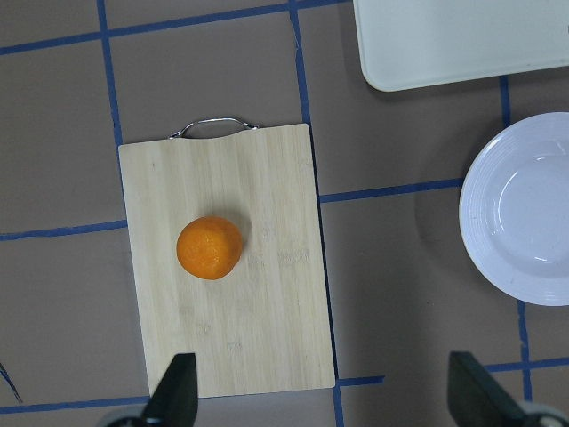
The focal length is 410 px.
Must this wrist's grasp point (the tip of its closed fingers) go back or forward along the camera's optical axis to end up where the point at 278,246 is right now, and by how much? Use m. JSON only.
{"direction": "forward", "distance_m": 0.360}

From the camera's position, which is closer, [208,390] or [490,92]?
[490,92]

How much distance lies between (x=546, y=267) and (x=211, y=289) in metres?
0.412

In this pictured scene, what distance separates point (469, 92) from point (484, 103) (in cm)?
2.3

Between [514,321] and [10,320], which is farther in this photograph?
[10,320]

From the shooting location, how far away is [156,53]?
51.9cm

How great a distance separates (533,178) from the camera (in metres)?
0.495

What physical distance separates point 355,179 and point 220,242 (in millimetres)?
186

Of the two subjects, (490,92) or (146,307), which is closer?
(490,92)

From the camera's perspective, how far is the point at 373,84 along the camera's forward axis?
1.633ft

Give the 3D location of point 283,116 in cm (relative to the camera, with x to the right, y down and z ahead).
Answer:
(-0.5, -12.3, 51.5)

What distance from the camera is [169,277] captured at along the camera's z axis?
53.2cm

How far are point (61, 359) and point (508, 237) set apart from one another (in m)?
0.600

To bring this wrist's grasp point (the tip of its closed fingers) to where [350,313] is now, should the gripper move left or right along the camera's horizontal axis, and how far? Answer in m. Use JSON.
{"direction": "right", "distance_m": 0.069}

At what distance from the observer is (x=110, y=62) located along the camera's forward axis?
523 mm

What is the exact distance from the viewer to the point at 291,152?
0.512 m

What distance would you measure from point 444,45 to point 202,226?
0.358 meters

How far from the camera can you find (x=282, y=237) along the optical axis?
0.519m

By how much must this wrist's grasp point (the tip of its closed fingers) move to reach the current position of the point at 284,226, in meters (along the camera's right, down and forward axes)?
(-0.015, -0.043, 0.358)

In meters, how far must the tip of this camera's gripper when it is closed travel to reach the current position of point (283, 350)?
0.385

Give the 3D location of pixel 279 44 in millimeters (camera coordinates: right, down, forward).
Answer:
(-9, -210, 509)

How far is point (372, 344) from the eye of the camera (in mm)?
529

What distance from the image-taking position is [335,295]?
0.528 m

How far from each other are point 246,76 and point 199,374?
1.261 ft

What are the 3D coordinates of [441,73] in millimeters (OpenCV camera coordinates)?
(186, -171, 497)
